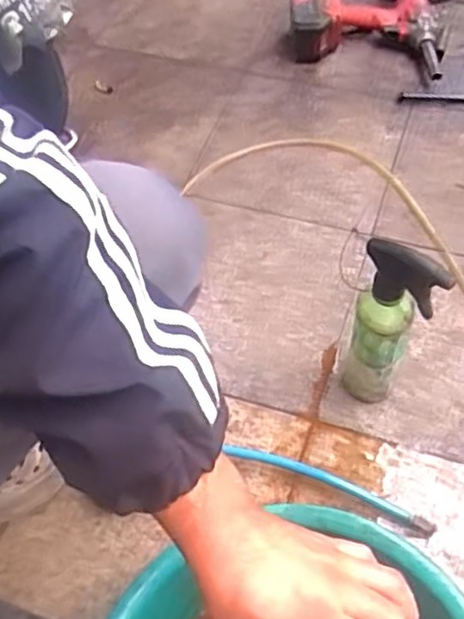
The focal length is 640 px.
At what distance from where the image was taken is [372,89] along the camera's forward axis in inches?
42.40

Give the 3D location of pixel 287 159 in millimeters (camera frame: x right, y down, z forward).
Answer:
(88, -232, 995)

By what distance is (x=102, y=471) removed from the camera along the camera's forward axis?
0.378m

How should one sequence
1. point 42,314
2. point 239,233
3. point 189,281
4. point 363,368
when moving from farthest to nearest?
point 239,233
point 363,368
point 189,281
point 42,314

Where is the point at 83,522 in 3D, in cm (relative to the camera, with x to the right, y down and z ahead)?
(-16.6, 23.8, 71.4)

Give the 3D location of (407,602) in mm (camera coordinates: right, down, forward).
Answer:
(116, 194, 411)

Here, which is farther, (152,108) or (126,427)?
(152,108)

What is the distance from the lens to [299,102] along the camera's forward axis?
1067 mm

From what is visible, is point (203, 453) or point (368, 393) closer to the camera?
point (203, 453)

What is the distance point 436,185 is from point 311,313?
300mm

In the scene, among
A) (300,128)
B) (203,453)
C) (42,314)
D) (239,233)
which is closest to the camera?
(42,314)

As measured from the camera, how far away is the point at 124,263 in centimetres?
38.5

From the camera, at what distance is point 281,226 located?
3.076 feet

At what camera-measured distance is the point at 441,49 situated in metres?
1.089

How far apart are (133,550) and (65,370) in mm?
413

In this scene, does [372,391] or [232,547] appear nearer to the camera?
[232,547]

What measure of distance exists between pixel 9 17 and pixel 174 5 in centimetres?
65.7

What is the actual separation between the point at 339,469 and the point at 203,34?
0.831 m

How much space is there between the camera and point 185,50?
1.156 m

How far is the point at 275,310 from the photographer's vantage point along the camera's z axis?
85.3cm

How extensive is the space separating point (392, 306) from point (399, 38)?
2.229 feet

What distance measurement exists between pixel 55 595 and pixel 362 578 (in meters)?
0.407

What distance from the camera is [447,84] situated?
106.4cm
